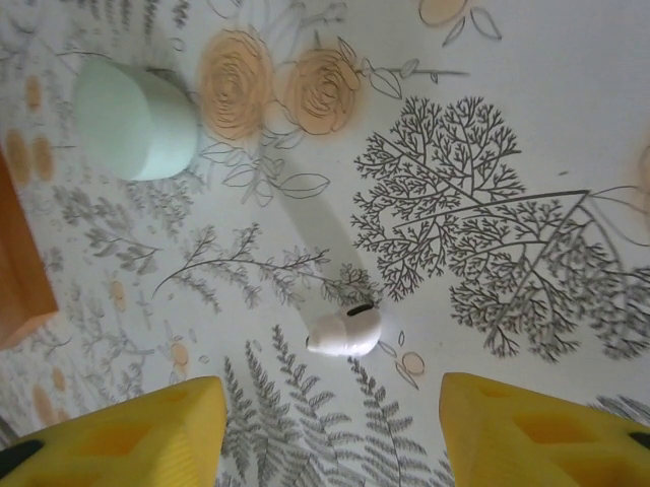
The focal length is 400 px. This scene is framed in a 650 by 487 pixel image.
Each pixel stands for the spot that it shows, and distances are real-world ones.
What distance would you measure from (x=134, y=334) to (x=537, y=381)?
0.200 meters

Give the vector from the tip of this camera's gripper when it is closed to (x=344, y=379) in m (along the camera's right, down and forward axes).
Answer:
(0.005, 0.013, 0.046)

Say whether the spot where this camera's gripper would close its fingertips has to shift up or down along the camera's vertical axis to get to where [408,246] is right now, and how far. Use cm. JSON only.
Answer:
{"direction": "up", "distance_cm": 3.5}

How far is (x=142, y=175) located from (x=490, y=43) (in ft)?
0.415

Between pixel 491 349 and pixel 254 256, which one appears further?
pixel 254 256

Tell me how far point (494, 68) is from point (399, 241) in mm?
52

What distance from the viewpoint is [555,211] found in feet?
0.310

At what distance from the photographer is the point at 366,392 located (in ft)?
0.444

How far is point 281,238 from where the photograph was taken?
145mm

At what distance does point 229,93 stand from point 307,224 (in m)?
0.059

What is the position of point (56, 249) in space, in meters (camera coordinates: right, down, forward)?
(-0.179, 0.004, 0.259)

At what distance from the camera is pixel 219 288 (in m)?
0.170

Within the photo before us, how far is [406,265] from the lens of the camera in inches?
4.69

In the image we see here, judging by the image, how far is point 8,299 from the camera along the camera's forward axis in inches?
10.60

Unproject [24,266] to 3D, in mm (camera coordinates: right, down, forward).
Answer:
(-210, 16, 271)

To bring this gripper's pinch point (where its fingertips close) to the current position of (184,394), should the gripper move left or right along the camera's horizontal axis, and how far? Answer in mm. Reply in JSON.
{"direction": "left", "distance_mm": 30}

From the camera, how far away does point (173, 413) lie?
2.82 inches

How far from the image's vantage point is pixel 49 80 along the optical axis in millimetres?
227

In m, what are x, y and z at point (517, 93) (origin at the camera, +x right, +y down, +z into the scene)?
(0.046, -0.036, 0.095)

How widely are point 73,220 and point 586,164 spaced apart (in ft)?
0.851

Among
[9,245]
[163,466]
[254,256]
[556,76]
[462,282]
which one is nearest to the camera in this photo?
[163,466]

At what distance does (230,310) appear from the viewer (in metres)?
0.169

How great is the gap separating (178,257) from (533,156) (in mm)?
151

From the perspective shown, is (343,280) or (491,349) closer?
(491,349)

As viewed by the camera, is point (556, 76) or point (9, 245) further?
point (9, 245)

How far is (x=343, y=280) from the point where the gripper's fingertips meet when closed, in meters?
0.046

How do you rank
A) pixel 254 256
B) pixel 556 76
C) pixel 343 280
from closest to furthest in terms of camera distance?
pixel 556 76
pixel 343 280
pixel 254 256
